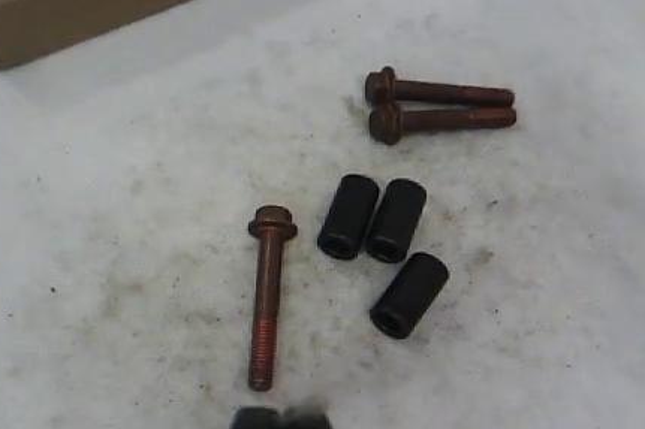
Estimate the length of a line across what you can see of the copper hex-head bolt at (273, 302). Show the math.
Physical span ≈ 6.9 cm
Edge pixels: (273, 205), (273, 378)
Apparent span = 378 − 205 = 173 px
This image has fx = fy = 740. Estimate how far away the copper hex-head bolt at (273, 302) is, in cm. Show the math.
Depth = focal length × physical span / apparent span = 740 × 6.9 / 173 = 29.5 cm
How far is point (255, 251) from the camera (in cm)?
30.2
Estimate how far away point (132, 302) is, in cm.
28.3
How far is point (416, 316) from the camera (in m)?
0.288
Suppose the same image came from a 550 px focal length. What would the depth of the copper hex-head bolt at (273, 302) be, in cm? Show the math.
Depth = focal length × physical span / apparent span = 550 × 6.9 / 173 = 21.9 cm
